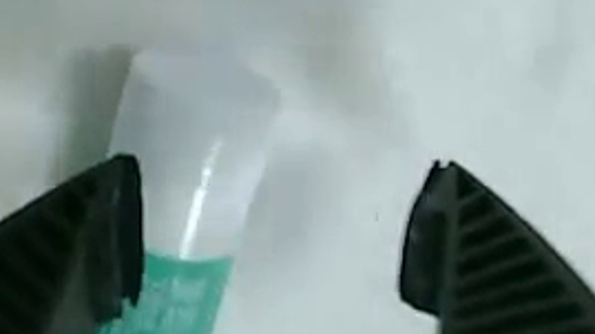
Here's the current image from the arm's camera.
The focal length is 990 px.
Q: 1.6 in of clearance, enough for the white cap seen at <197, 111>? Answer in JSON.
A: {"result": true}
